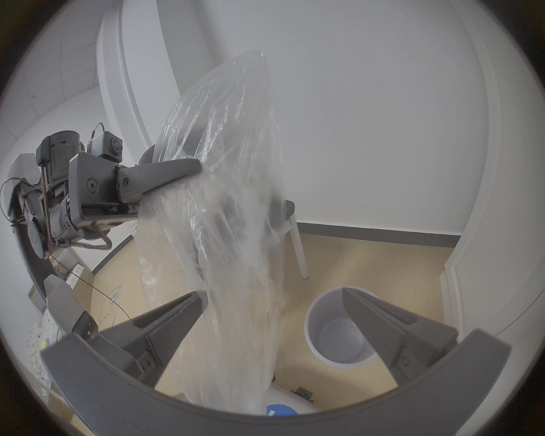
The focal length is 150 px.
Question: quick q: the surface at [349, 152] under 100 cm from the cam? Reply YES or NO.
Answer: YES

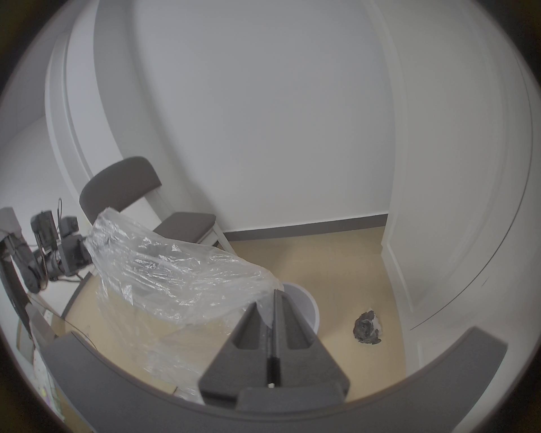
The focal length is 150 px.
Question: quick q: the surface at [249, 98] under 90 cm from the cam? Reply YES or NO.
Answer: YES

